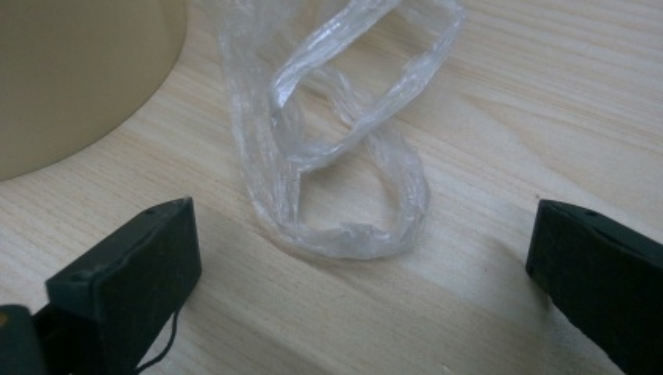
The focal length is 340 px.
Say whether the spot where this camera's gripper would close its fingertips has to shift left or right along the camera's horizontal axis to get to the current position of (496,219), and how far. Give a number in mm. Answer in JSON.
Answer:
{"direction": "right", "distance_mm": 42}

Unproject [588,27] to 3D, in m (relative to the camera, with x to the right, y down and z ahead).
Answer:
(0.109, -0.068, 0.143)

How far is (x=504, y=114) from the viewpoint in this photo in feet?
0.401

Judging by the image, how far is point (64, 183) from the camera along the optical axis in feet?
0.365

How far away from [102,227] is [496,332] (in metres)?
0.118

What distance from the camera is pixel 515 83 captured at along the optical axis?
12.9cm

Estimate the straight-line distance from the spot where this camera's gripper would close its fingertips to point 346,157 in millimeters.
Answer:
17

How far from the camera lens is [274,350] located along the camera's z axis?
0.289ft

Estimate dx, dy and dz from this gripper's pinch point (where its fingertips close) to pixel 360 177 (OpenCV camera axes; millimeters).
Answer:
(1, -10, -1)

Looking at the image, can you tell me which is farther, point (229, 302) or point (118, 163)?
point (118, 163)

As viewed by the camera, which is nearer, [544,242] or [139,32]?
[544,242]

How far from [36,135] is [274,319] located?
0.303ft

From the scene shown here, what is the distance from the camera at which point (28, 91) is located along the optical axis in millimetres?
94

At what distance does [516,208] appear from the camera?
105 mm

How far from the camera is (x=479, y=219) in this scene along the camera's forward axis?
104 millimetres

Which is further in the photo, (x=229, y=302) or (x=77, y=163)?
(x=77, y=163)

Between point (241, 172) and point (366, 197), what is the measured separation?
42mm

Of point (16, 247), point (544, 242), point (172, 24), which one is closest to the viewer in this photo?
point (544, 242)

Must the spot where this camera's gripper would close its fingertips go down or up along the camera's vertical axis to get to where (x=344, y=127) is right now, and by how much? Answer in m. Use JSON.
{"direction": "up", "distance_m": 0.028}

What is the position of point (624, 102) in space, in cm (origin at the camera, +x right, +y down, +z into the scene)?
(10.8, -3.1, 12.4)

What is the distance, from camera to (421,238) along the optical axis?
101 millimetres

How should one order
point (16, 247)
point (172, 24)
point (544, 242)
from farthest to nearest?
point (172, 24)
point (16, 247)
point (544, 242)

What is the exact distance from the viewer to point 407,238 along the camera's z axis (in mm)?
100

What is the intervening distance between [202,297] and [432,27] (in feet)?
0.441

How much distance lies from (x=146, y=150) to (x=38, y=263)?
45mm

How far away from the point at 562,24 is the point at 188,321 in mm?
182

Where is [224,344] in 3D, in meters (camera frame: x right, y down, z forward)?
(-0.028, 0.041, 0.089)
